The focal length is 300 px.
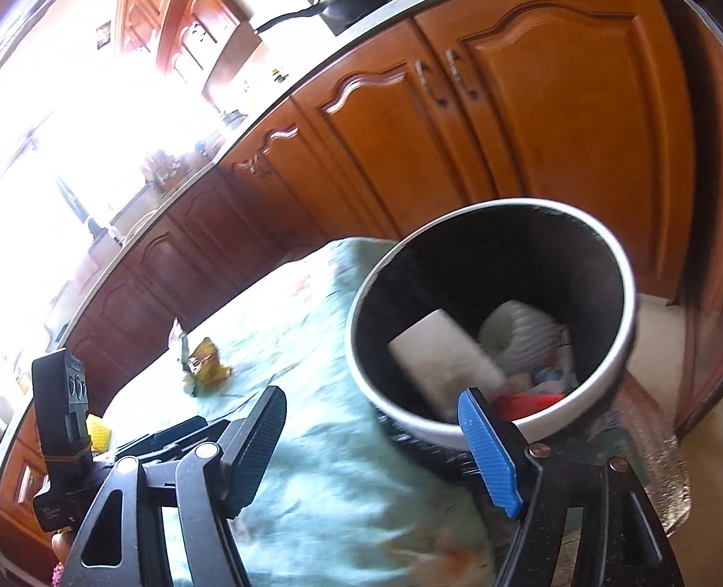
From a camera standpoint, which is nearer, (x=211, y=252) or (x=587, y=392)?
(x=587, y=392)

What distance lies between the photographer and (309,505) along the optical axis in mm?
158

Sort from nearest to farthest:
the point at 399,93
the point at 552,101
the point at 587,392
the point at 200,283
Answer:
the point at 587,392, the point at 552,101, the point at 399,93, the point at 200,283

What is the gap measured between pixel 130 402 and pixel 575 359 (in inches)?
30.75

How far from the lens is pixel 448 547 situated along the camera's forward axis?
128mm

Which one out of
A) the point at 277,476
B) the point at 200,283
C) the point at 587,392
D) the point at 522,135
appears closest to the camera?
the point at 587,392

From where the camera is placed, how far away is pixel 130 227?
1476 mm

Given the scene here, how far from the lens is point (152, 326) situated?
1.343 metres

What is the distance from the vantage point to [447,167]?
641 millimetres

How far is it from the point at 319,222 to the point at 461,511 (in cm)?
118.1

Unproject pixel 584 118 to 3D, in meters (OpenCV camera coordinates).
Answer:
(0.376, -0.311, 0.345)

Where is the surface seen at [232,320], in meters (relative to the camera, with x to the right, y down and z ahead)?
(-0.195, 0.038, 0.428)

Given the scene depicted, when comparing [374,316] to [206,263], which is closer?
[374,316]

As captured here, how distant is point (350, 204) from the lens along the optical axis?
0.996 meters

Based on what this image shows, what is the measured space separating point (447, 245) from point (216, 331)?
36.9 centimetres

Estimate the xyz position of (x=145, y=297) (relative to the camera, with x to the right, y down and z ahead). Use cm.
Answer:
(-114.6, 0.1, 130.0)

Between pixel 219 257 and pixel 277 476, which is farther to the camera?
pixel 219 257

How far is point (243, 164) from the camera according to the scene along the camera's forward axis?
1.215 meters

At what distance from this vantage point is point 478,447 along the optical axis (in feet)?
0.279

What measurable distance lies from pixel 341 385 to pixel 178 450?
0.409 ft

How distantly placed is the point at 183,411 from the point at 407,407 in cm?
31.8

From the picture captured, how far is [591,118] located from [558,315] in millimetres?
400

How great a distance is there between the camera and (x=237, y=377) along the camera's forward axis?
31.0 cm
